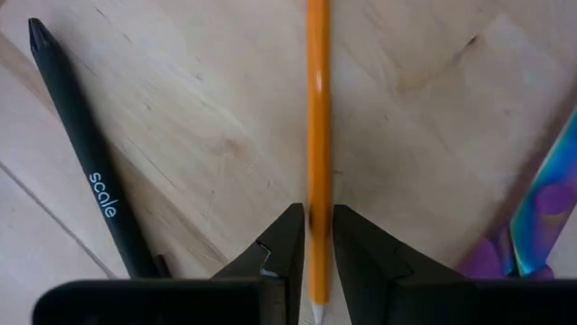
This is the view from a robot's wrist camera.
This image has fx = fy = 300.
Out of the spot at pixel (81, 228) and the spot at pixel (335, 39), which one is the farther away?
When the spot at pixel (81, 228) and the spot at pixel (335, 39) are compared by camera distance, the farther is the spot at pixel (81, 228).

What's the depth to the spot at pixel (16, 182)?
From where the picture was taken, the spot at pixel (16, 182) is about 12.9 cm away.

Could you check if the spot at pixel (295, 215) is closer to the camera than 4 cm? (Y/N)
N.

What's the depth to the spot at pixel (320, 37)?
From the viewpoint of this photo, the spot at pixel (320, 37) is 10.4 cm away.

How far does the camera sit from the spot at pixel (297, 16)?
Looking through the camera, the spot at pixel (297, 16) is about 10.7 cm away.

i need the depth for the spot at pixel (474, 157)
The distance from the camera to the spot at pixel (474, 157) comes out to 10.4 cm.

